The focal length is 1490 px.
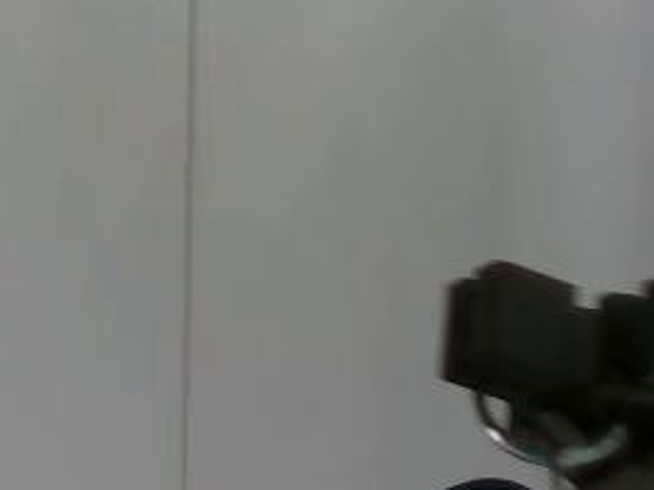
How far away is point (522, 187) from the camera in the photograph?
1.009 metres

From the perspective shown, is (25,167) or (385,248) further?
(385,248)

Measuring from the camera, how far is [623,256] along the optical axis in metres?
1.183

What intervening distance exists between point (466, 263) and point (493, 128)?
0.320 feet

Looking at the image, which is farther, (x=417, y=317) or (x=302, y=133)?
(x=417, y=317)

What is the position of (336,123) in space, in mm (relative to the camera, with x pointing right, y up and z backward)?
(5, 65, -796)

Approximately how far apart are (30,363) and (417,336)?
334 mm

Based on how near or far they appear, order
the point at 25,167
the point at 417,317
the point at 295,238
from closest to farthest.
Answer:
the point at 25,167
the point at 295,238
the point at 417,317

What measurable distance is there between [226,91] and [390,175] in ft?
0.555

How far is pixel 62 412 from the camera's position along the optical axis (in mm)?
600

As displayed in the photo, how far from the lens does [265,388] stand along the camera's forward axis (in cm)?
73.1

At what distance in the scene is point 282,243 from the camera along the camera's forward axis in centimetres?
74.6

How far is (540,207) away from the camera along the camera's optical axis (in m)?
1.034

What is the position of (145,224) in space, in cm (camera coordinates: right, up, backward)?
(-7.9, 0.9, -65.0)

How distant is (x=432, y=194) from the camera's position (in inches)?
35.07

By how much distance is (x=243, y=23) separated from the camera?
71.8 cm

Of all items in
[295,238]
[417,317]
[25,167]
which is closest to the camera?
[25,167]

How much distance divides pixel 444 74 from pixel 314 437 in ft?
0.847

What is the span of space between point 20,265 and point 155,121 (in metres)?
0.109

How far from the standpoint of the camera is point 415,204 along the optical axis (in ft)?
2.860

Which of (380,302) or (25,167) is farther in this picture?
(380,302)

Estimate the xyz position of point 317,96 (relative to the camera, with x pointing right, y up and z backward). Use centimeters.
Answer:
(-0.5, 7.8, -77.9)

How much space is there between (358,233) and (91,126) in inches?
9.06
